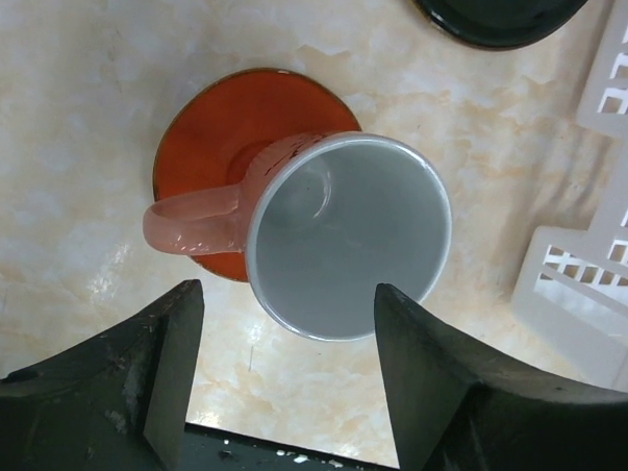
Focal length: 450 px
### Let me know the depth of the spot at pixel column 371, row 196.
0.225 m

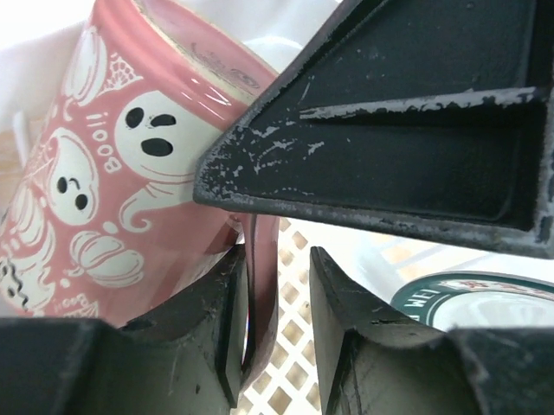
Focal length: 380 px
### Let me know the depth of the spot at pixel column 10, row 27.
0.104 m

